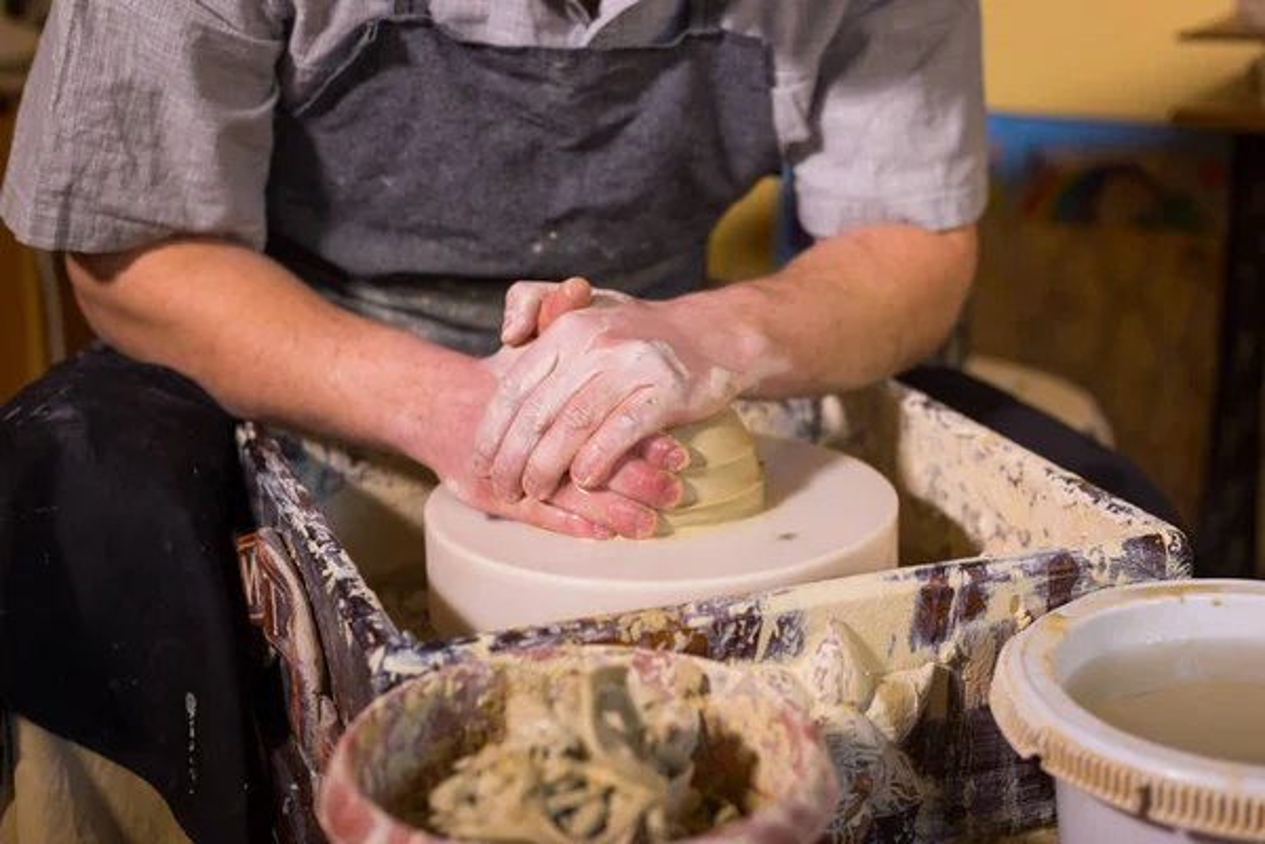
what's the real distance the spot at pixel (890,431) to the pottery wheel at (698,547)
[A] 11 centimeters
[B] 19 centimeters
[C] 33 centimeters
[C]
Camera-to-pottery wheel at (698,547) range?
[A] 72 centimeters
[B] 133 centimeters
[B]
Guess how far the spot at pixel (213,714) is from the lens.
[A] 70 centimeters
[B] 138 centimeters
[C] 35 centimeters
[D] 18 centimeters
[B]
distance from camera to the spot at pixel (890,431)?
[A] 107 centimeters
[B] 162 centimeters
[B]
